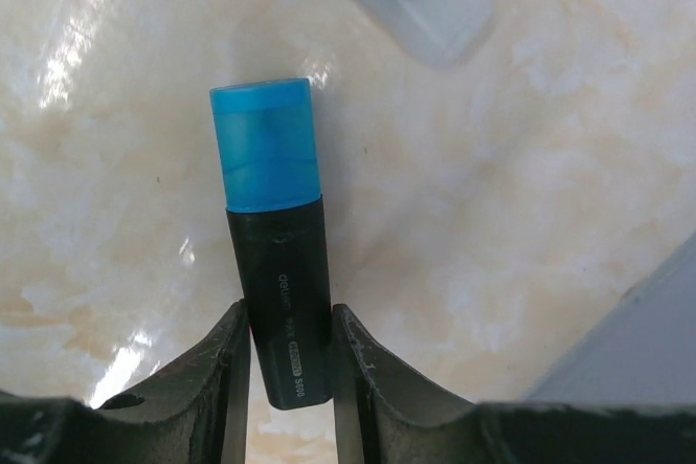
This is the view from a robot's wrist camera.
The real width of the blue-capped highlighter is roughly 2.7 cm.
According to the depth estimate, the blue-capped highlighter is 11.5 cm from the camera.
